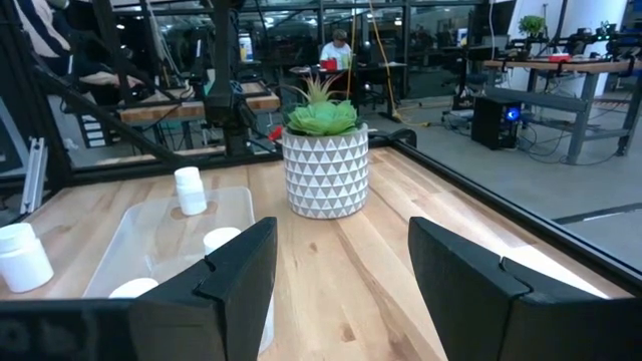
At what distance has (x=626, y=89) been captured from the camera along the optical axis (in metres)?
3.360

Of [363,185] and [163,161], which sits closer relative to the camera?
[363,185]

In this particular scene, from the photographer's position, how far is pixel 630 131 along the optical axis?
2.819 meters

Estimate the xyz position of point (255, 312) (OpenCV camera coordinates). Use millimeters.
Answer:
(-16, 33, 80)

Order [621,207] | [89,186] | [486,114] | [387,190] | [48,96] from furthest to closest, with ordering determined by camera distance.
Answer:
[486,114]
[621,207]
[89,186]
[48,96]
[387,190]

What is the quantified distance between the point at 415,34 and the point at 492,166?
2.231 metres

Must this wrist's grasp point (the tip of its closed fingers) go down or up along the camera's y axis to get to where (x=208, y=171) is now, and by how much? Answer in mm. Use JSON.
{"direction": "up", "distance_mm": 36}

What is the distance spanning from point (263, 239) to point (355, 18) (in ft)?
14.116

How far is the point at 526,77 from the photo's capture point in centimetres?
341.6

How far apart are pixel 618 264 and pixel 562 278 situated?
5.8cm

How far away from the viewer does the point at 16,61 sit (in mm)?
578

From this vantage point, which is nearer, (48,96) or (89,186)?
(48,96)

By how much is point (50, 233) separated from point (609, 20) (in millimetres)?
4495

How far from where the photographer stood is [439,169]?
2.062 ft

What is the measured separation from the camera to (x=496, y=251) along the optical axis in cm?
39.2

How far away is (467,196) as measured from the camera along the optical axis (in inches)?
21.13

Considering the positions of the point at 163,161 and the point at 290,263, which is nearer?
the point at 290,263

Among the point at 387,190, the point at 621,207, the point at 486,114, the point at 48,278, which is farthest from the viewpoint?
the point at 486,114

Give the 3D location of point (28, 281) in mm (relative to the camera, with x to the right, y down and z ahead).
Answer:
(-329, 115, 366)

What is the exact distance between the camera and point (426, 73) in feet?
14.376

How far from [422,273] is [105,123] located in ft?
2.392

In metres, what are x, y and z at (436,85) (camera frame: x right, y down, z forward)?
(1.629, -1.301, 4.488)

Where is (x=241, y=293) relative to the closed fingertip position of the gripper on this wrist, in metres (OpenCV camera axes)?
(-0.027, 0.006, -0.040)

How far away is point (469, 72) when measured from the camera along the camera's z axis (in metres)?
3.974

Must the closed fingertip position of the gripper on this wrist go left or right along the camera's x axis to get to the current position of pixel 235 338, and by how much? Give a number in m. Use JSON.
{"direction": "left", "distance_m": 0.028}

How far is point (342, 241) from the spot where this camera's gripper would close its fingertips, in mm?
329

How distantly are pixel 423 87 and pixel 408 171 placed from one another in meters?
4.228
